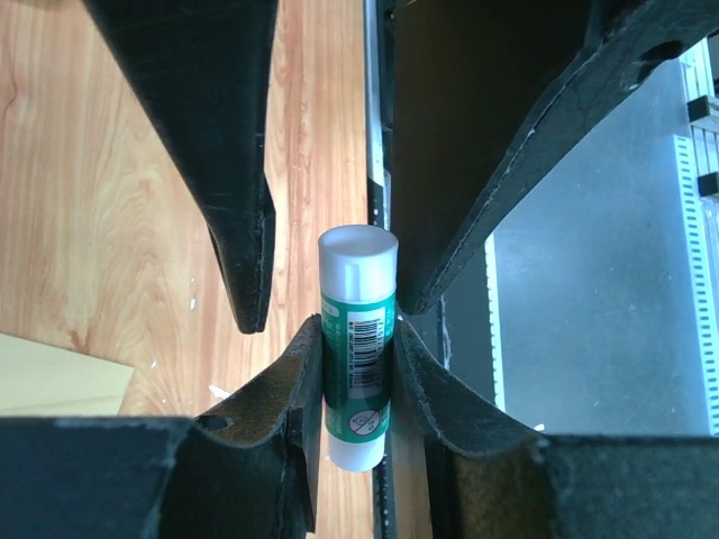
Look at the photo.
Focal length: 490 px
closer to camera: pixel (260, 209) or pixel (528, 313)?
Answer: pixel (260, 209)
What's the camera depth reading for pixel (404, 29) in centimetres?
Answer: 11.3
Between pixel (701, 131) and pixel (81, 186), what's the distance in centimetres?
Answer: 77.5
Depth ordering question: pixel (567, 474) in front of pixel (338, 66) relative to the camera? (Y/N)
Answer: Y.
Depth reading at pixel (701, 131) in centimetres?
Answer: 68.2
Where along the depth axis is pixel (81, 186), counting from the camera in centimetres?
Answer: 31.1
